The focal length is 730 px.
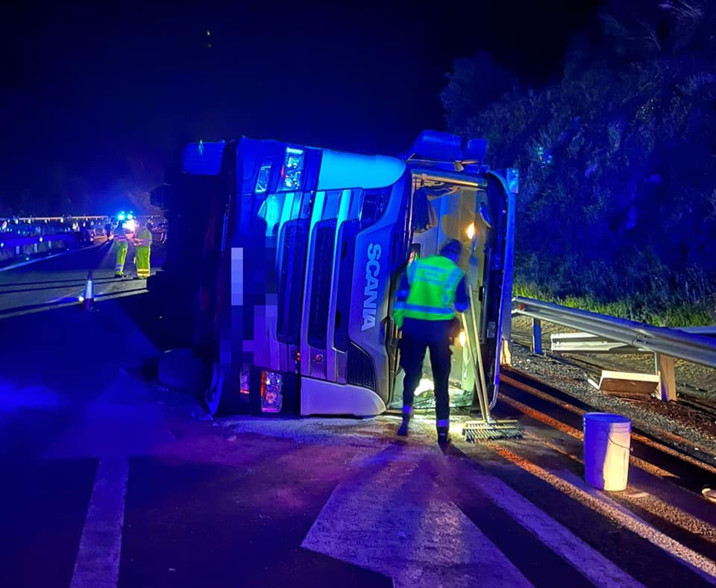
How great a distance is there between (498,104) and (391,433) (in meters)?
19.9

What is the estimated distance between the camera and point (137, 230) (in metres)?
22.8

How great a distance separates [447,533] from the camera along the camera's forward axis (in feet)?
14.2

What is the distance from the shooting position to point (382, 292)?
6.30 metres

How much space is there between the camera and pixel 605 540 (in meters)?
4.35

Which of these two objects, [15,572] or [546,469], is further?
[546,469]

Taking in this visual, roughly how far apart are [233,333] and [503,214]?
2625mm

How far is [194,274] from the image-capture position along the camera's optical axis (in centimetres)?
1070

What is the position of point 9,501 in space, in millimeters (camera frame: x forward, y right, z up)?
(4574, -2178, -1298)

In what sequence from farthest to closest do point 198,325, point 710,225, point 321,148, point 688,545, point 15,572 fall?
point 710,225, point 198,325, point 321,148, point 688,545, point 15,572

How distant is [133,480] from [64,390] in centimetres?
319

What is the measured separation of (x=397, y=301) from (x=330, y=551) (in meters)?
2.62

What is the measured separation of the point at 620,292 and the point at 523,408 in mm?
6987

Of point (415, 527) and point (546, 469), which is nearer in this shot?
point (415, 527)

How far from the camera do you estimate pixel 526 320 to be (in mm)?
14703

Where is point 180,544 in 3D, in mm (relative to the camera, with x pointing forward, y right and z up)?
(4055, -981, -1386)

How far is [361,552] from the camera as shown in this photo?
4.04 m

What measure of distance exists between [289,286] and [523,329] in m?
8.66

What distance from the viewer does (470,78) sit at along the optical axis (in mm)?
26672

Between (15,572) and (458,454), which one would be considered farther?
(458,454)

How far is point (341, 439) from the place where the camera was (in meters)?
6.20

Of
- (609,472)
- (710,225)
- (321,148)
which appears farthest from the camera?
(710,225)

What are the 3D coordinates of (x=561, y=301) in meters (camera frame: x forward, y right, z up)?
(15.03, 4.17, -0.15)
